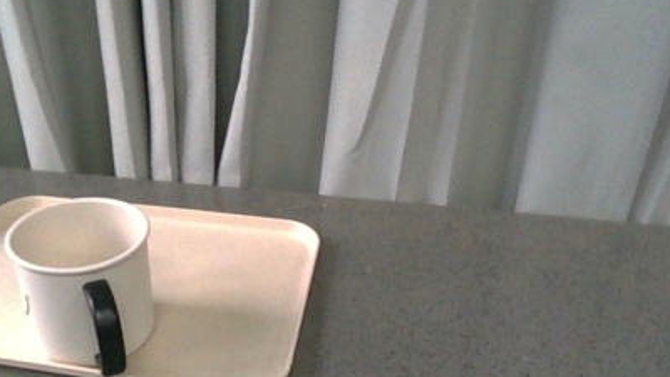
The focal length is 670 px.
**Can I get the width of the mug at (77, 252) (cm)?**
8.3 centimeters

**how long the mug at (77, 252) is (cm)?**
11.8 centimeters

